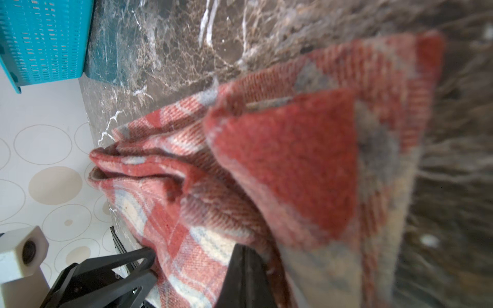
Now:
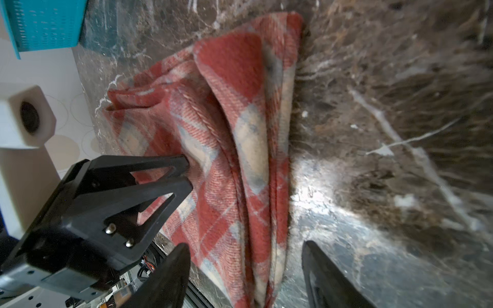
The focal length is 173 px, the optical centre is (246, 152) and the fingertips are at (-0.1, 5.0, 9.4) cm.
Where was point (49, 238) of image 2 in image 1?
out of view
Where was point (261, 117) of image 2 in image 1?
[355, 260]
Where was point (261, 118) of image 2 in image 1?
[355, 261]
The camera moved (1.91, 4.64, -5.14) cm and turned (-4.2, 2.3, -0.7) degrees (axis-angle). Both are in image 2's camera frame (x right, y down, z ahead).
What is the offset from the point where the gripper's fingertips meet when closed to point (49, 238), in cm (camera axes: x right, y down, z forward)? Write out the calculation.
Match in image 1: out of view, so can't triangulate
Depth ≈ 11.3 cm
Right of the camera ≈ -13.0 cm
Down from the camera ≈ 5.2 cm
From the fingertips = (right, down, depth) - fingertips = (-13.0, 5.2, 11.3) - (-0.1, 5.0, 9.4) = (-12.9, 0.2, 1.9) cm
Is that point where the fingertips would close? no
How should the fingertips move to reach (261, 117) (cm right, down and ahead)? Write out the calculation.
Match in image 1: (355, 260)
Lens distortion: small
Corrected for the turn = (355, 260) rotated by (4.2, -2.3, 0.7) degrees = (340, 242)
Disparity in y = 242 - 117 = 125 px
Pixels from centre = 242 - 152 = 90 px
Depth = (focal length * move down - pixels from centre * move ahead) / disparity = (173 * 4.64 - 90 * (-5.14)) / 125 = (802.72 - (-462.6)) / 125 = 1265.32 / 125 = 10.1 cm
Right of the camera = (x - centre x) * depth / focal length = (261 - 246) * 10.1 / 173 = 0.9 cm
Down from the camera = (y - centre y) * depth / focal length = (117 - 152) * 10.1 / 173 = -2.0 cm
From the fingertips = (right, down, depth) - fingertips = (0.9, -2.0, 10.1) - (-0.1, 5.0, 9.4) = (1.0, -7.0, 0.7) cm
Is that point where the fingertips would close? no
